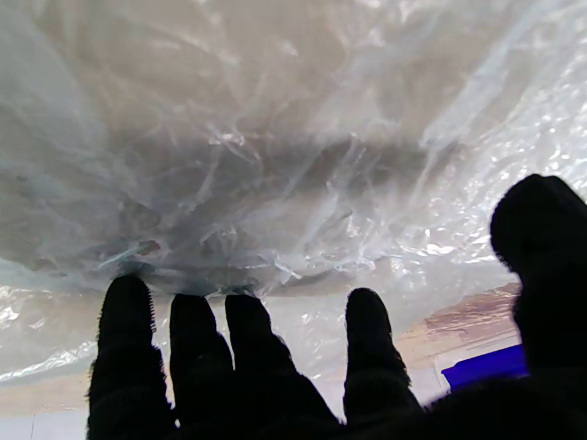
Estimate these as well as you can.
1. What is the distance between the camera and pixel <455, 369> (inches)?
18.1
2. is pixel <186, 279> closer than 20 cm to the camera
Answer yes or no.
yes
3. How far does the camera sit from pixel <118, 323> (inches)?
4.3
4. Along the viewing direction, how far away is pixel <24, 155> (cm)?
8.1
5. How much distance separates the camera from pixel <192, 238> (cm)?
11.5
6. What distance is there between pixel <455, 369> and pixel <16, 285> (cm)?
50.1
